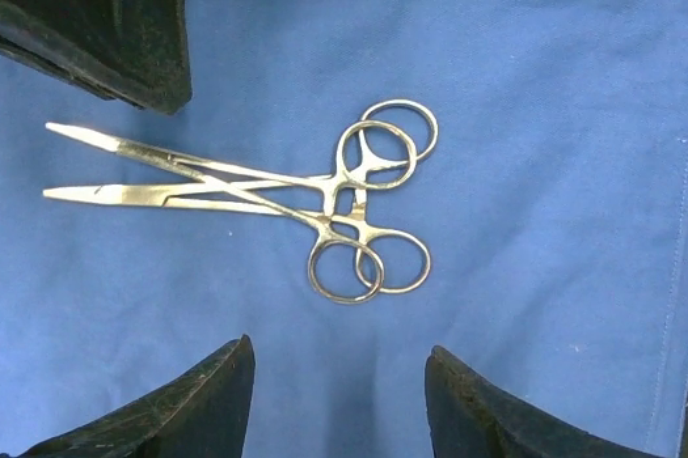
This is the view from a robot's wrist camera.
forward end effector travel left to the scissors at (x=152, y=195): 6.1 cm
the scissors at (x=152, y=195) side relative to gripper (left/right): Left
